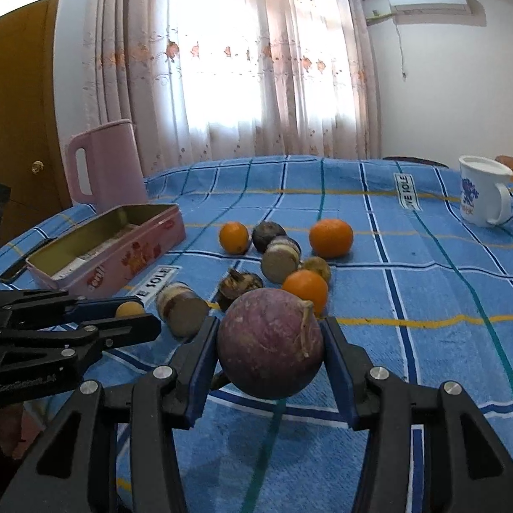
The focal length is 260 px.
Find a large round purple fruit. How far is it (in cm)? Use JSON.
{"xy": [271, 343], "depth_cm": 8.8}
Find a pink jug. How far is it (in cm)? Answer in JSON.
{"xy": [106, 166], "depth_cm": 46.6}
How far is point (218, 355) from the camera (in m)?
0.10
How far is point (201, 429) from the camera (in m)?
0.11
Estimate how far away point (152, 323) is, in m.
0.15
